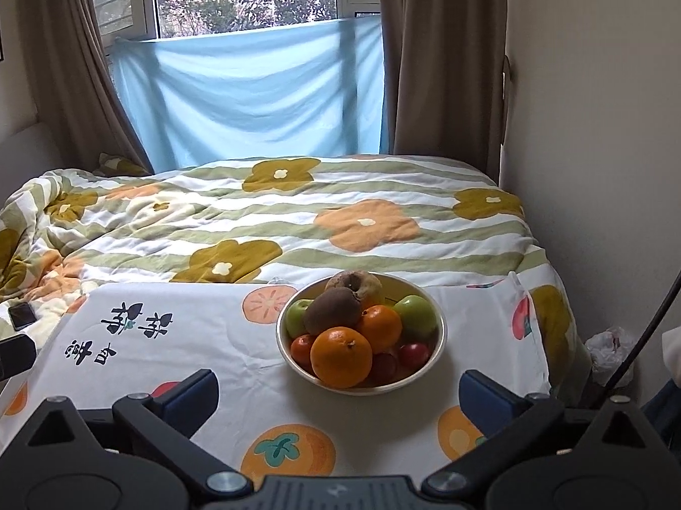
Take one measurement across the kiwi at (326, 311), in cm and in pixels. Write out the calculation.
Physical span ≈ 6.2 cm
Edge pixels: (303, 317), (359, 303)
Apparent span = √((359 - 303)² + (317 - 303)²) = 58 px
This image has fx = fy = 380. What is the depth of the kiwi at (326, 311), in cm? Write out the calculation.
Depth = focal length · physical span / apparent span = 380 · 6.2 / 58 = 40.6 cm
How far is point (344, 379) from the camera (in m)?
0.356
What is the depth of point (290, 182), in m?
1.295
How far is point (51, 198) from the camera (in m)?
1.103
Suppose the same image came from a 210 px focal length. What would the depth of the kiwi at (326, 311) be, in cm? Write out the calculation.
Depth = focal length · physical span / apparent span = 210 · 6.2 / 58 = 22.4 cm
